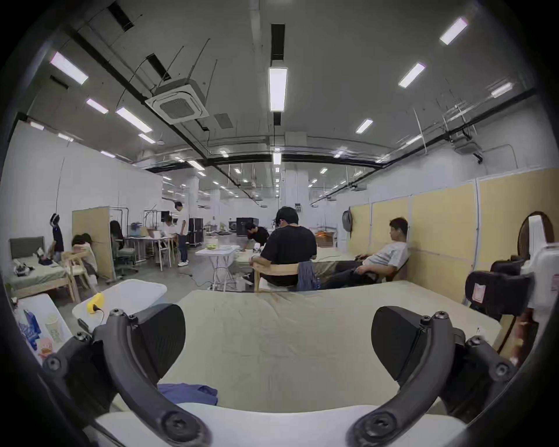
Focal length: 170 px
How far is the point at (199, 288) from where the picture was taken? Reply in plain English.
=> From the viewpoint of this photo, the point at (199, 288) is 2.43 meters away.
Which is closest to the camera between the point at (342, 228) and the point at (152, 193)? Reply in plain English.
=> Out of the point at (342, 228) and the point at (152, 193), closest to the camera is the point at (342, 228).
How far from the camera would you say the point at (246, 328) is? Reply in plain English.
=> From where the picture was taken, the point at (246, 328) is about 0.79 meters away.
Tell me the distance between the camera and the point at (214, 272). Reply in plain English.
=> The camera is separated from the point at (214, 272) by 2.17 meters.
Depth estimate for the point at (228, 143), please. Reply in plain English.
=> The point at (228, 143) sits 6.67 meters from the camera.
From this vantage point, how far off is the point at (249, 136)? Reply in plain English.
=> The depth of the point at (249, 136) is 7.08 meters.
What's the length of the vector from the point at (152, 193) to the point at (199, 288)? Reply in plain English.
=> A straight line from the point at (152, 193) to the point at (199, 288) would be 5.19 meters long.
